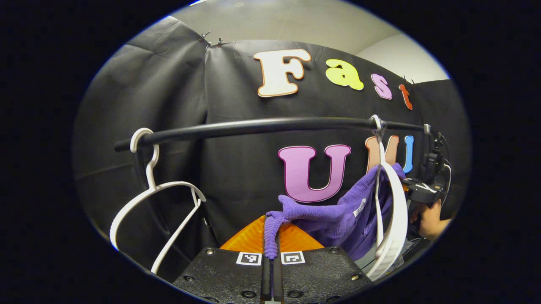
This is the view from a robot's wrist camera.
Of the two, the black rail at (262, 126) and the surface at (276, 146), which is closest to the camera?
black rail at (262, 126)
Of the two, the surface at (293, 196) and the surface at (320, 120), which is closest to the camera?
surface at (320, 120)
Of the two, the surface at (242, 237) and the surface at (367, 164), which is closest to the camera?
surface at (242, 237)
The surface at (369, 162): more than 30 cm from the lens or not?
Yes.
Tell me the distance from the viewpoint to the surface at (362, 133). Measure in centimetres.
51.1
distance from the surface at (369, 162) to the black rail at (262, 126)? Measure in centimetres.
60.7
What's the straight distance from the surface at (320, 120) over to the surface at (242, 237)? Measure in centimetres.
15.5
